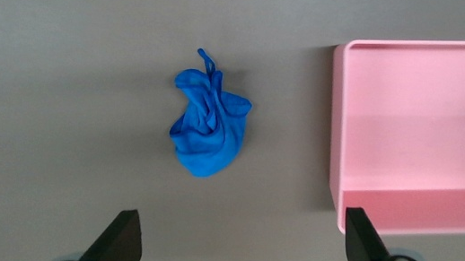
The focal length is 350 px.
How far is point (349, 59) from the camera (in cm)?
49.2
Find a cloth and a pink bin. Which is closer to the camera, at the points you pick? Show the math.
Cloth: pixel (206, 135), depth ≈ 46.2 cm
Pink bin: pixel (442, 123), depth ≈ 51.0 cm
Compare the depths: 46.2 < 51.0
Answer: cloth
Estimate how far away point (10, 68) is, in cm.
48.5
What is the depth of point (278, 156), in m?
0.515
